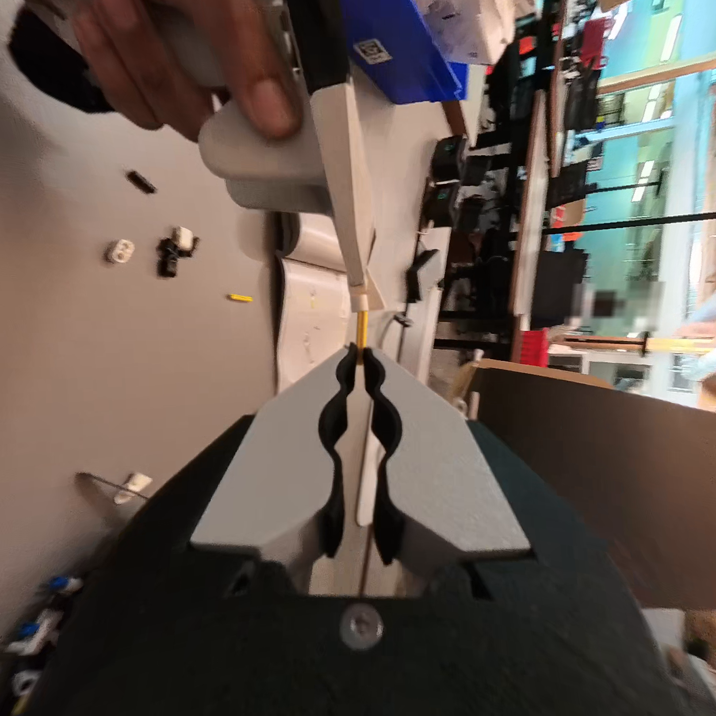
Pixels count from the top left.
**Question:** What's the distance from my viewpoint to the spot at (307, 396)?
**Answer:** 102 millimeters

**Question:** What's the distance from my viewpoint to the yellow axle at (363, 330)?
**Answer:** 152 millimeters

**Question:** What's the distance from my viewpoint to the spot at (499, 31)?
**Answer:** 432 millimeters

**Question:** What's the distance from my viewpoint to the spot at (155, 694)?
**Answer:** 41 millimeters

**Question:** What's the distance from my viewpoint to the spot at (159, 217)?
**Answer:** 258 millimeters

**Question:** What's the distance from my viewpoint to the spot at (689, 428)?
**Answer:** 504 millimeters

